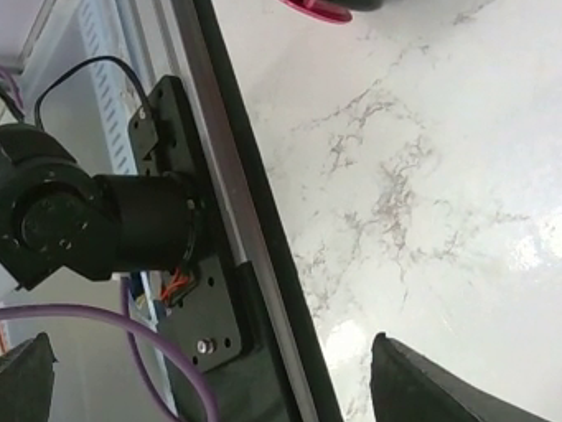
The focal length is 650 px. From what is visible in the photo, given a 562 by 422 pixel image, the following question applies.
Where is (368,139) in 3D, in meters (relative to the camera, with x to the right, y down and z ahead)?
(0.041, -0.034, 0.320)

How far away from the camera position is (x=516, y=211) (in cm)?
26.1

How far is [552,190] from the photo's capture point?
250mm

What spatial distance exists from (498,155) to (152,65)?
11.43 inches

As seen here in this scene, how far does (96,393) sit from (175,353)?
18.4 cm

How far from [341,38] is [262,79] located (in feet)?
0.21

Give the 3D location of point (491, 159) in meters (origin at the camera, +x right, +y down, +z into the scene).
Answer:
(0.084, -0.020, 0.270)

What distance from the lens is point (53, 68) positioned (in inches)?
24.71

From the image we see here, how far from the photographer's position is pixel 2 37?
66.8 cm

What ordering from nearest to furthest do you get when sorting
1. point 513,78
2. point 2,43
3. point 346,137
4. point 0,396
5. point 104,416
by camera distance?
point 0,396
point 513,78
point 346,137
point 104,416
point 2,43

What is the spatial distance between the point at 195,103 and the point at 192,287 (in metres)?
0.12

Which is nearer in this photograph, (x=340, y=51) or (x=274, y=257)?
(x=340, y=51)

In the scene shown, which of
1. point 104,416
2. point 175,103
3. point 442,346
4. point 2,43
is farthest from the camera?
point 2,43

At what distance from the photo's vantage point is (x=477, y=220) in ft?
0.90

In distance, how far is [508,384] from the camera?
0.857 ft

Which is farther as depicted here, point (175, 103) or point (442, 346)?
point (175, 103)

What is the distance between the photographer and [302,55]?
35.6 cm

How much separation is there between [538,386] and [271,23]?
0.782ft

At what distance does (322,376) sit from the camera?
34.6 centimetres

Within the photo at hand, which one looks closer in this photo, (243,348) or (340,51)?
(340,51)

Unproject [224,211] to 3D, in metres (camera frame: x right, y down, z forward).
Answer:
(-0.036, 0.001, 0.407)

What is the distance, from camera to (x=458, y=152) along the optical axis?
11.08 inches

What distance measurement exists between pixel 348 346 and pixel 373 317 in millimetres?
24
